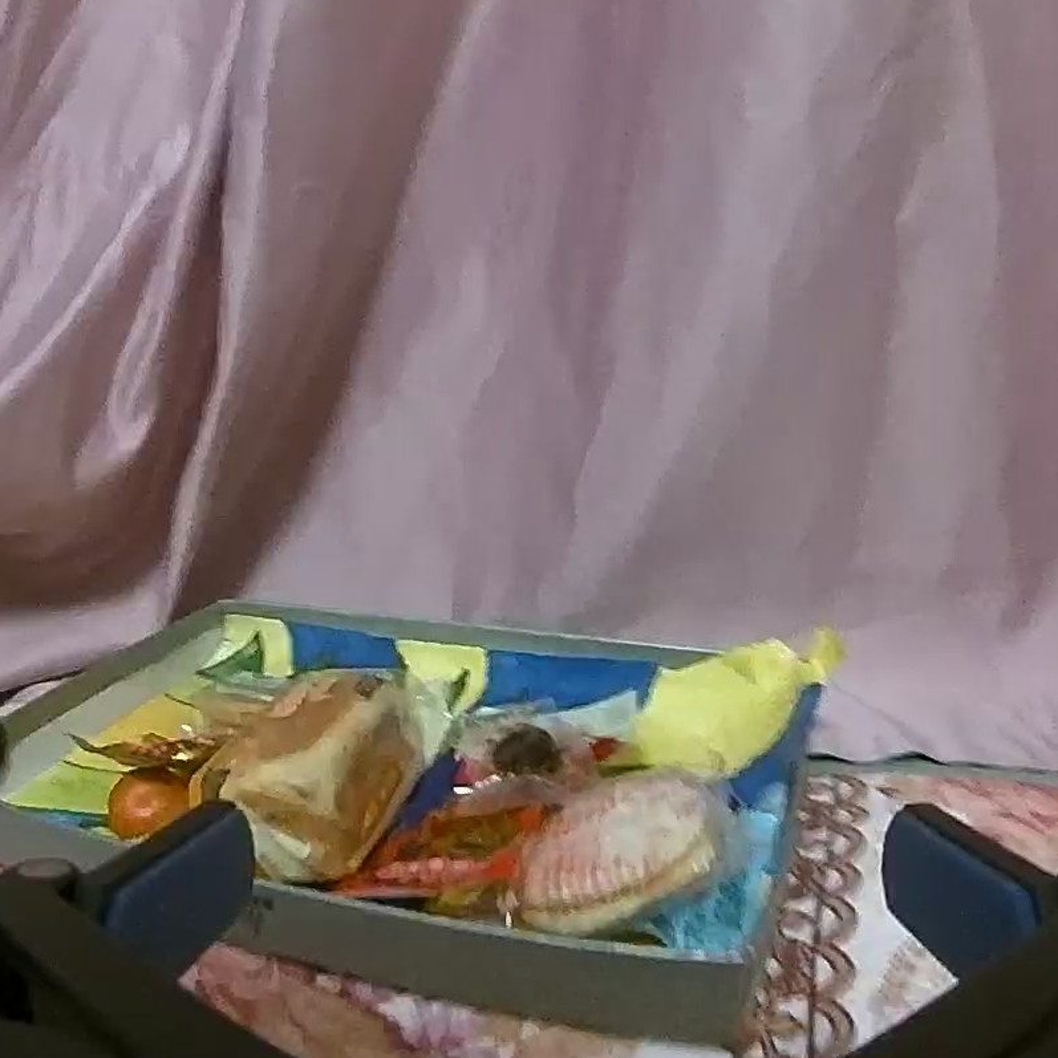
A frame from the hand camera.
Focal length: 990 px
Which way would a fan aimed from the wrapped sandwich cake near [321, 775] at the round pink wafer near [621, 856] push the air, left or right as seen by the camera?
Right
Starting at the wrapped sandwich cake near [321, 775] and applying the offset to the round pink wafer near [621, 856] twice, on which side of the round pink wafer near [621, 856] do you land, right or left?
Right
